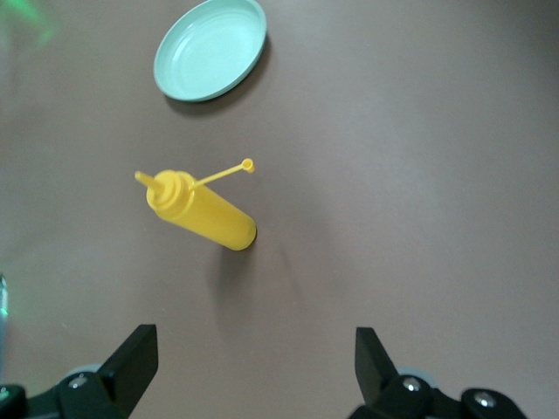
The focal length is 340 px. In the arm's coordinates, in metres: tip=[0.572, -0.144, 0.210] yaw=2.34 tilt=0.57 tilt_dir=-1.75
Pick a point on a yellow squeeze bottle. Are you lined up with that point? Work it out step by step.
Yellow squeeze bottle: pixel (179, 198)
Spot straight below the gripper: (340, 330)
Error right in the image ≈ -0.104 m
Error up in the image ≈ 0.109 m
Image right, in the arm's axes = (cos(yaw), sin(yaw)) = (cos(2.34), sin(2.34)) = (-0.696, 0.718)
Image up, in the arm's axes = (-sin(yaw), cos(yaw)) = (-0.718, -0.696)
Move = error right × image right + error up × image up = -0.104 × (-0.696, 0.718) + 0.109 × (-0.718, -0.696) = (-0.006, -0.151) m
New position = tip + move = (0.572, -0.144) + (-0.006, -0.151) = (0.566, -0.295) m
Distance to move = √((-0.006)² + (-0.151)²) = 0.151 m
Lined up (within 0.02 m)? 0.151 ≥ 0.02, so no
